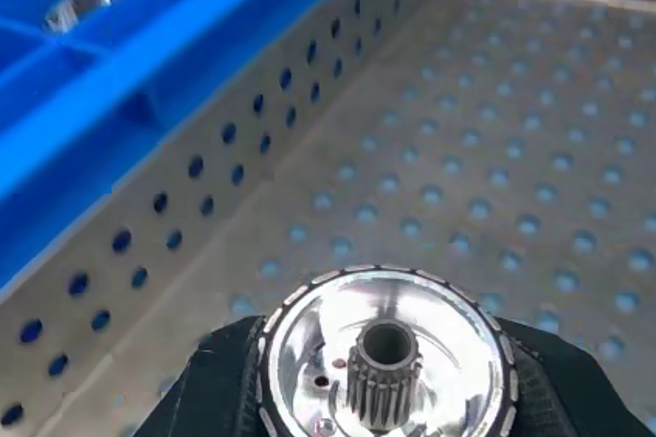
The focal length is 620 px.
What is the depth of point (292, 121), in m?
0.241
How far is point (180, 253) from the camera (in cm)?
20.7
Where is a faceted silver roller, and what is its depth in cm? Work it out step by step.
Pixel: (388, 377)
Endpoints: (259, 396), (514, 411)
Span in the image = sqrt((514 - 259)**2 + (411 - 396)**2) = 255 px
Actual span ~ 3.3 cm
Depth = focal length * actual span / span in the image = 620 * 3.3 / 255 = 8.0 cm
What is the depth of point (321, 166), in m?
0.245
